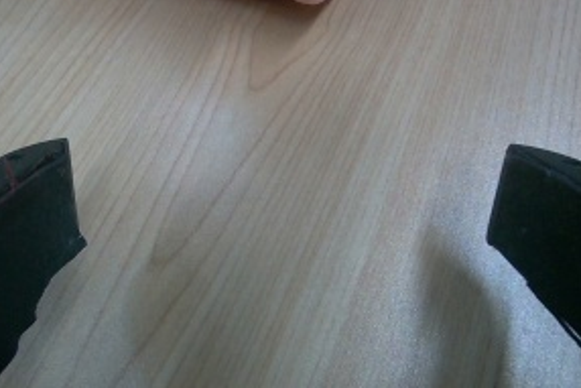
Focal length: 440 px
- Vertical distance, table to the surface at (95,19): 0 centimetres
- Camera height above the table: 11 centimetres
